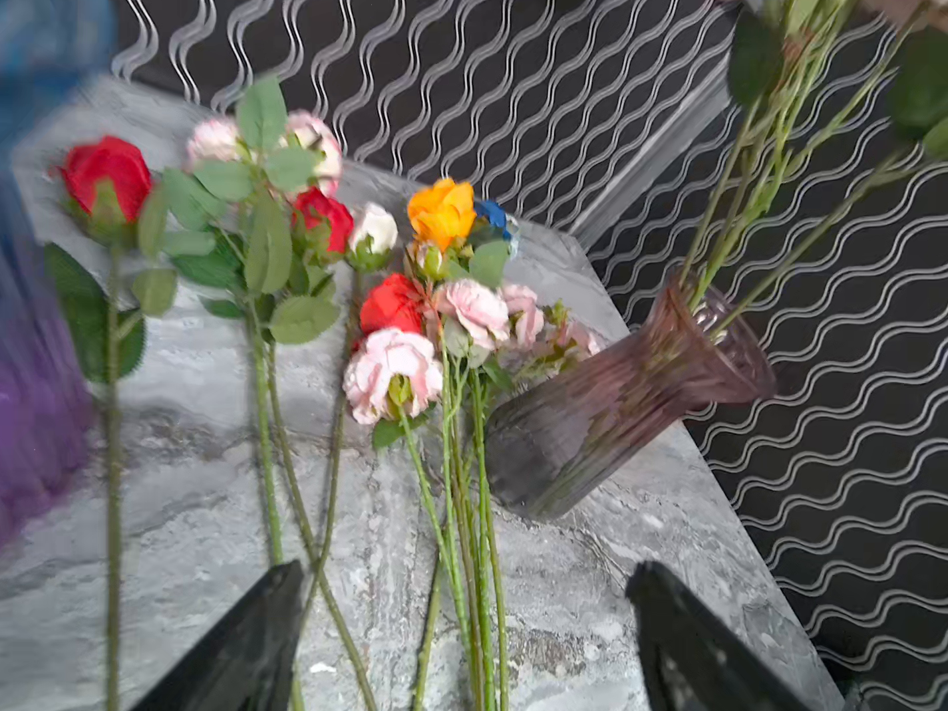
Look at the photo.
- If the gripper's fingertips are the origin and the axes are the camera's (x forward, y right, z down), what are the vase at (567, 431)'s coordinates in inches?
= 9.5, 2.9, 0.2
- Could you estimate the x, y, z coordinates of the pale pink bloom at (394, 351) relative to the camera? I'd like them in inches, and the axes are x forward, y right, z down.
= 13.1, -2.2, -0.1
